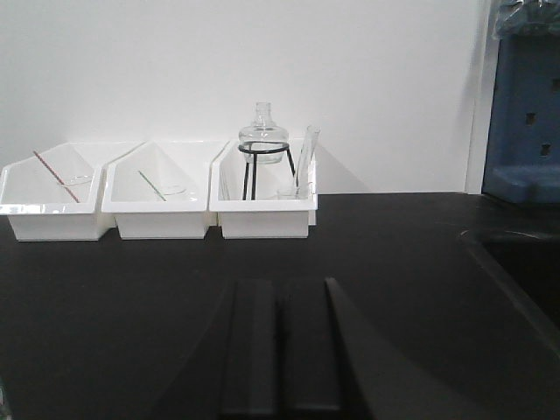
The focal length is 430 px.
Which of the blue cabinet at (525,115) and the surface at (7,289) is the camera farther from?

blue cabinet at (525,115)

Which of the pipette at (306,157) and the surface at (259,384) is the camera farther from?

pipette at (306,157)

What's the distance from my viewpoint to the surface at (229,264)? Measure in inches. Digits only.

22.5

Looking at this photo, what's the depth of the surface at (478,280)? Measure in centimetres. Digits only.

51.8

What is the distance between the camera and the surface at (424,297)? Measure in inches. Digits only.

19.0

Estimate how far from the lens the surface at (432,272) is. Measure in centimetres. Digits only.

53.9

